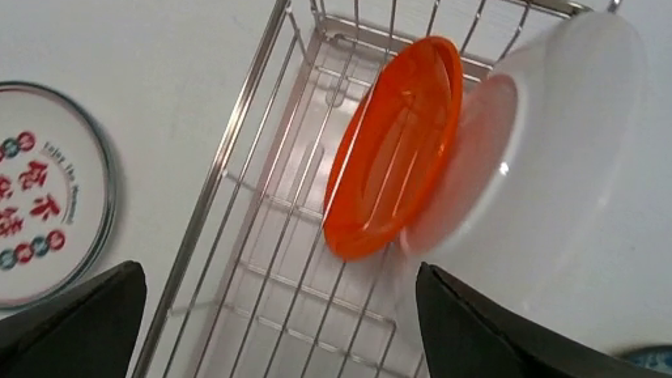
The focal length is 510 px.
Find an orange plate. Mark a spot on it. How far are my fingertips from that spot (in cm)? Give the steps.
Where the fingertips would meet: pixel (279, 275), depth ≈ 14.9 cm
Orange plate: pixel (403, 124), depth ≈ 34.8 cm
Forward = object depth - fingertip depth = 34.8 - 14.9 = 19.9 cm
Right of the fingertips ≈ 7.6 cm
Down from the fingertips ≈ -8.0 cm
Distance = sqrt(forward^2 + right^2 + down^2) = sqrt(19.9^2 + 7.6^2 + (-8.0)^2) = 22.8 cm
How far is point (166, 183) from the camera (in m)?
0.450
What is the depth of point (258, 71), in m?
0.296
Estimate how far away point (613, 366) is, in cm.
7.7
